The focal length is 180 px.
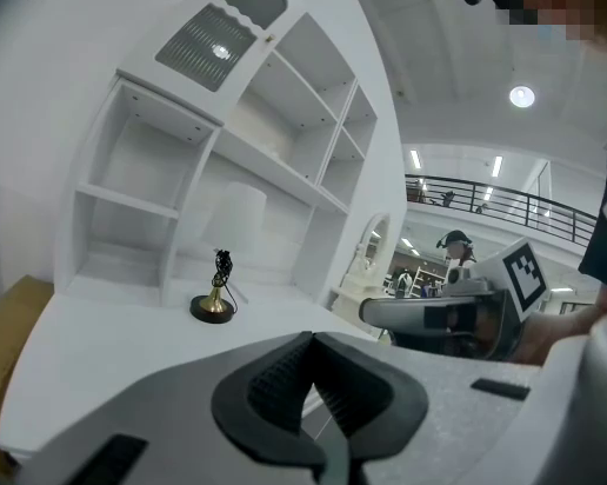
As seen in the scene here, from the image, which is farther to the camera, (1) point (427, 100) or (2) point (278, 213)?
(1) point (427, 100)

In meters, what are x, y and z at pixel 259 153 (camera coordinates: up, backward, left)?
(0.278, -0.520, 0.139)

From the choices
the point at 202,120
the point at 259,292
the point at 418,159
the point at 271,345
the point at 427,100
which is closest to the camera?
the point at 271,345

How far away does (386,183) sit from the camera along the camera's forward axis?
5.643 feet

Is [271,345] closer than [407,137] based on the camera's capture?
Yes

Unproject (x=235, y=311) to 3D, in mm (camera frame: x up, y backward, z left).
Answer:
(-227, -550, 227)

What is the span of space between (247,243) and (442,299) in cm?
43.5

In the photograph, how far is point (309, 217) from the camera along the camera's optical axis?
1067 mm

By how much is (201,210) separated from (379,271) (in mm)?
2062

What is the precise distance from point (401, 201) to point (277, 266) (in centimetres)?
204.3

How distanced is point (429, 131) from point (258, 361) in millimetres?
5126

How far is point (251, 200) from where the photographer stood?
0.45m

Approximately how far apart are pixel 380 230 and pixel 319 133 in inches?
57.17

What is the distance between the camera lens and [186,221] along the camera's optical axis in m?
0.61

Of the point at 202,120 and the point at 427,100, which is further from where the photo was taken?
the point at 427,100

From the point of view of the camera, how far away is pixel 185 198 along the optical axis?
0.40m

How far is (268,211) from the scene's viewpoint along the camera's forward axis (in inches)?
33.85

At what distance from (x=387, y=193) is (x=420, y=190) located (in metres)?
3.31

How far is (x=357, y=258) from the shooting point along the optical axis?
1592mm

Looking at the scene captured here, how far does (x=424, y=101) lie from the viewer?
10.457 feet

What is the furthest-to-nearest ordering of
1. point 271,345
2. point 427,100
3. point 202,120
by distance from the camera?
point 427,100 → point 202,120 → point 271,345

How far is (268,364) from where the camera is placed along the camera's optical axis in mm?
67

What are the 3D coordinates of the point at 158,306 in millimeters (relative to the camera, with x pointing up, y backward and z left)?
(-168, -393, 395)
